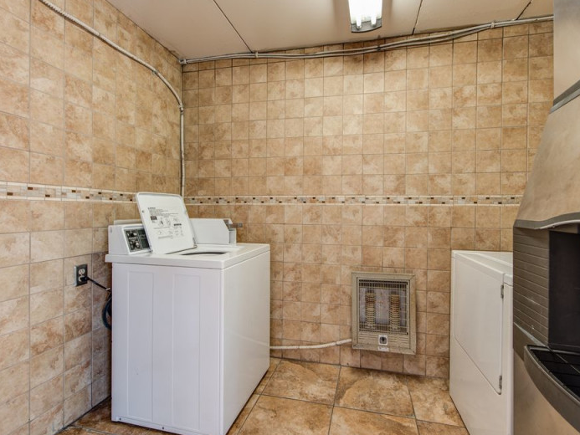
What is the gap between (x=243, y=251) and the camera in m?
1.96

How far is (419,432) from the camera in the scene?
1.72 meters

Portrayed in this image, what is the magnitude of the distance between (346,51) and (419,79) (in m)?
0.57

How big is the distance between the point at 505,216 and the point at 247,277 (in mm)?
1779

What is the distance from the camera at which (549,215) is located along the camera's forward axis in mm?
866

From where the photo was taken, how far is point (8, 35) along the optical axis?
1394mm

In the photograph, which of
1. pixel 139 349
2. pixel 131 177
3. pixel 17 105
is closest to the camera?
pixel 17 105

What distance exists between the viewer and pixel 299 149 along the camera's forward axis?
8.18ft

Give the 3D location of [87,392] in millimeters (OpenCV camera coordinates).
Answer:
(-1167, 1009, 1799)

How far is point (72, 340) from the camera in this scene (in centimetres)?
170

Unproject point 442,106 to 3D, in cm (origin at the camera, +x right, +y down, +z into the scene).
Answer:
(107, -78, 228)

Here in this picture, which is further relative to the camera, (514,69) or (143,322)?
(514,69)

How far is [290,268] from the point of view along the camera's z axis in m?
2.51

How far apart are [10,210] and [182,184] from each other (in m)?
1.35

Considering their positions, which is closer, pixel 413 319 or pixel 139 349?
pixel 139 349

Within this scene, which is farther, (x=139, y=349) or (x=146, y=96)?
(x=146, y=96)

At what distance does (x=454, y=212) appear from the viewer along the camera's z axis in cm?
227

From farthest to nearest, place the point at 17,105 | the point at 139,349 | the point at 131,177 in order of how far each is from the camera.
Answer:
the point at 131,177 > the point at 139,349 > the point at 17,105

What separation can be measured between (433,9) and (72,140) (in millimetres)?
2276

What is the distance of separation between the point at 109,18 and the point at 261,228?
1703 millimetres

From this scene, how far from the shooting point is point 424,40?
7.45ft

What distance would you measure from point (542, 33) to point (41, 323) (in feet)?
11.2

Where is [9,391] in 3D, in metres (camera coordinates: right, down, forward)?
(-1.27, 0.79, 1.40)
